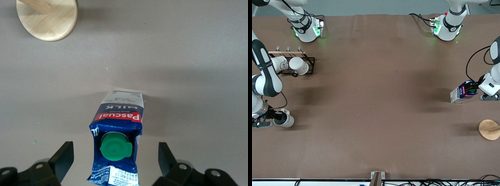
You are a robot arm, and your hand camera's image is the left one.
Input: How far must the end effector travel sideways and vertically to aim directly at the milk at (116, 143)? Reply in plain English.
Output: 0 mm right and 9 mm up in the gripper's frame.
